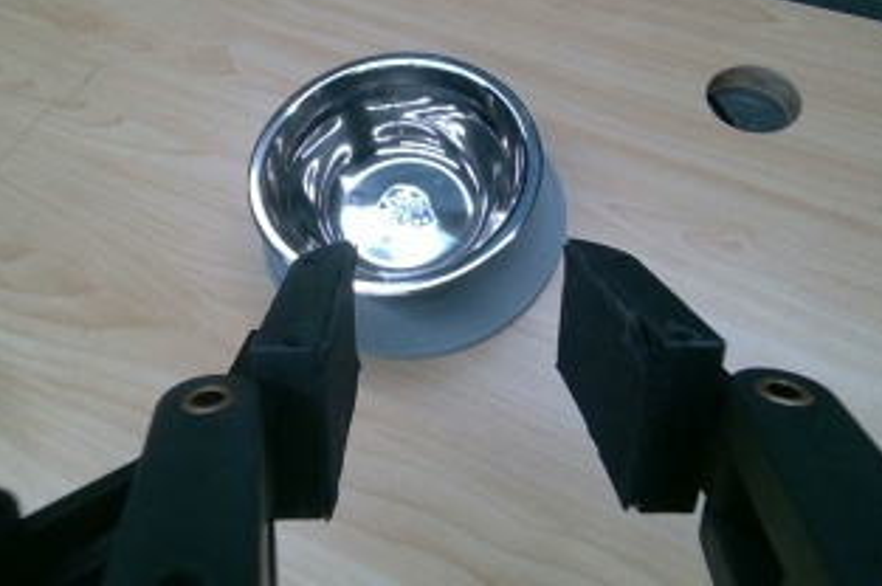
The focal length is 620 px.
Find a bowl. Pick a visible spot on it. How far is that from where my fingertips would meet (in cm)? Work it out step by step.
Where the fingertips would meet: pixel (458, 283), depth ~ 11.2 cm
Bowl: pixel (395, 161), depth ~ 32.9 cm
Forward = object depth - fingertip depth = 32.9 - 11.2 = 21.7 cm
Right of the fingertips ~ -1.7 cm
Down from the fingertips ~ -5.2 cm
Straight-line distance = sqrt(forward**2 + right**2 + down**2) = sqrt(21.7**2 + (-1.7)**2 + (-5.2)**2) = 22.4 cm
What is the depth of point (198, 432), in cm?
6.2
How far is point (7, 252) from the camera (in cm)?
34.6
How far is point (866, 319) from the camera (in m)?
0.278
